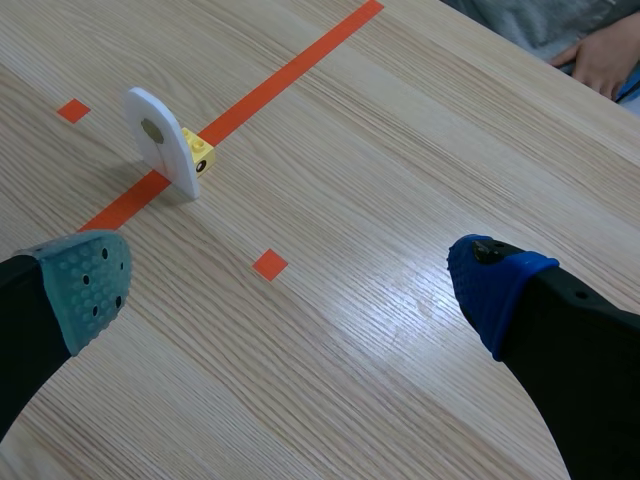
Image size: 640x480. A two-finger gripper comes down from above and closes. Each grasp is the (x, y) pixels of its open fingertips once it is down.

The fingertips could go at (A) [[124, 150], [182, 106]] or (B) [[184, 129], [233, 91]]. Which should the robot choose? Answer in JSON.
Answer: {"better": "A", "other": "misses"}

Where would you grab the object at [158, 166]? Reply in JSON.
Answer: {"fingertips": [[116, 105], [202, 159]]}

